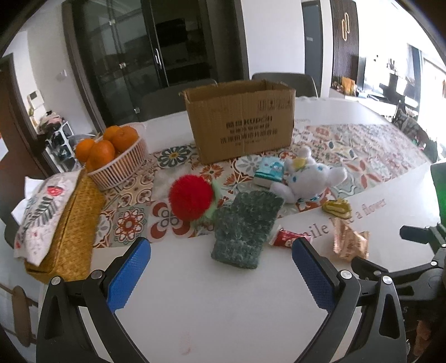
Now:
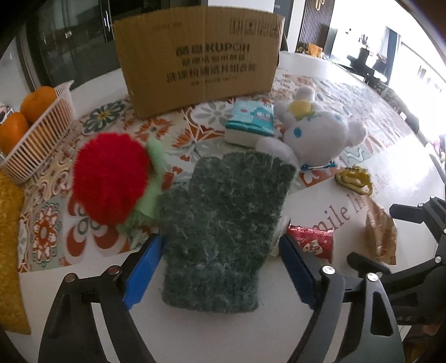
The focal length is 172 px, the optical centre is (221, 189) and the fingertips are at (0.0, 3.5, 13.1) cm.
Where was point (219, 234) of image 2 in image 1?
[243, 228]
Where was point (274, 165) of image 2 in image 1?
[272, 197]
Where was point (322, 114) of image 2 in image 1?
[310, 167]
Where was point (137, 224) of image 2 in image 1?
[202, 222]
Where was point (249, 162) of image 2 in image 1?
[261, 196]
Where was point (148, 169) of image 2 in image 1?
[212, 196]
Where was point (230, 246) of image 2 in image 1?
[248, 234]
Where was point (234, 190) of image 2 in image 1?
[252, 208]
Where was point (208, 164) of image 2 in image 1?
[242, 196]
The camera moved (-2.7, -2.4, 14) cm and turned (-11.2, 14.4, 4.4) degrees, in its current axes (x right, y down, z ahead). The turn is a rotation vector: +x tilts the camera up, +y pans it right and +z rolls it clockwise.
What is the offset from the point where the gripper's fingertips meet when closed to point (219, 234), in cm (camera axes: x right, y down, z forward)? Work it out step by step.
In image 1: (243, 228)
Lens distortion: small
With the camera's turn undone = (243, 228) rotated by (11.2, -14.4, -4.4) degrees = (201, 193)
Parallax in y = 193 - 234 = -41 px
Pixels from centre = 193 - 189 = 4 px
Depth = (focal length · move down - pixels from centre · move ahead) / parallax = (172 · (-2.4) - 4 · 14) / (-41) = (-412.8 - 56) / (-41) = -468.8 / (-41) = 11.4 cm
Right of the camera = (x - centre x) · depth / focal length = (219 - 221) · 11.4 / 172 = -0.1 cm
Down from the camera = (y - centre y) · depth / focal length = (234 - 189) · 11.4 / 172 = 3.0 cm
Offset = (right, down, depth) - fingertips = (-0.1, 3.0, 11.4) - (0.0, 3.5, 13.1) = (-0.1, -0.5, -1.7) cm
Between the fingers? yes
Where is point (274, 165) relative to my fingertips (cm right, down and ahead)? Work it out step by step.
In image 1: (272, 197)
Lens distortion: small
With the camera's turn undone = (272, 197) rotated by (11.2, -14.4, -4.4) degrees = (227, 161)
Parallax in x = 227 - 274 = -47 px
Pixels from centre = 227 - 221 = 6 px
Depth = (focal length · move right - pixels from centre · move ahead) / parallax = (172 · (-2.7) - 6 · 14) / (-47) = (-464.4 - 84) / (-47) = -548.4 / (-47) = 11.7 cm
Right of the camera ≈ 3.8 cm
Down from the camera ≈ -1.8 cm
Offset = (right, down, depth) - fingertips = (3.8, -1.8, 11.7) - (0.0, 3.5, 13.1) = (3.8, -5.3, -1.4) cm
Between the fingers? no
